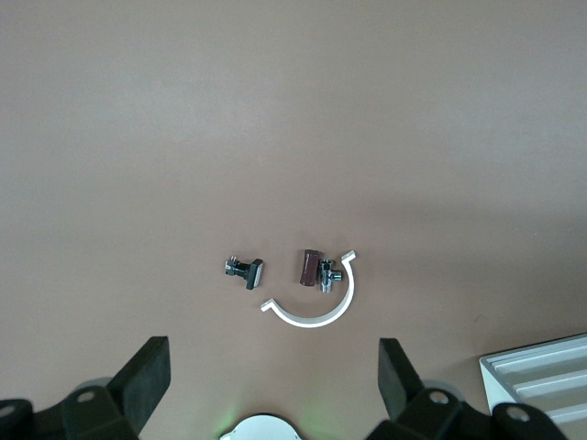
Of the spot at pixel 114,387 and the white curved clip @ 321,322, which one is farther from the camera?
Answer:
the white curved clip @ 321,322
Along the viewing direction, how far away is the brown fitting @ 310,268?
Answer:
about 0.63 m
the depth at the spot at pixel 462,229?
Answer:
about 0.63 m
